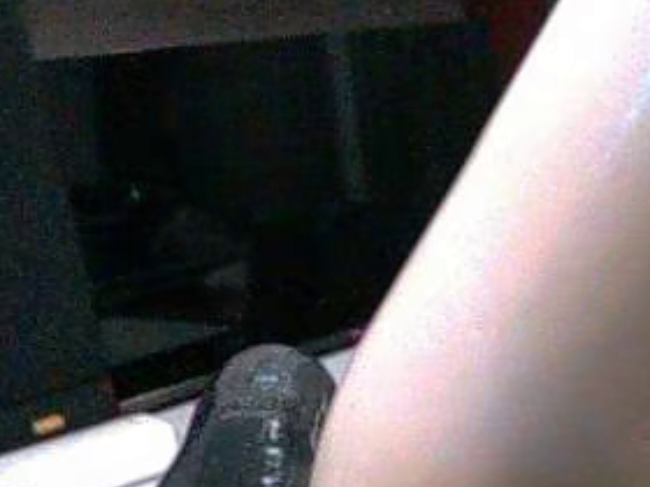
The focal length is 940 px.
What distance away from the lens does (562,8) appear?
64mm

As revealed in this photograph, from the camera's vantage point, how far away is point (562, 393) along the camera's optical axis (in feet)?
0.18

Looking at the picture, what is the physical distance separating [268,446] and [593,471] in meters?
0.02

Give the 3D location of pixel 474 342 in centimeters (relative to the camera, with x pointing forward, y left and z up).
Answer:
(5.9, -0.9, -0.6)

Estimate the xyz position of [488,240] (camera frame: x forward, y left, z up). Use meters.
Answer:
(0.060, -0.010, 0.000)

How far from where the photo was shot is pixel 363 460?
0.207ft

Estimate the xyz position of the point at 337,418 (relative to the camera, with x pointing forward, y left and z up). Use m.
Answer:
(0.067, -0.001, -0.013)

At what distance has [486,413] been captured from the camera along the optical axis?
0.06 metres

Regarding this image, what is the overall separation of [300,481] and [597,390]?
0.074ft

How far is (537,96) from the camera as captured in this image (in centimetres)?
6.1

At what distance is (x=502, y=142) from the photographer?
6.2 cm

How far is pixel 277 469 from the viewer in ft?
0.22

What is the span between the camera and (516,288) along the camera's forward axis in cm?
5.8

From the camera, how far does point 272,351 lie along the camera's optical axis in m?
0.09
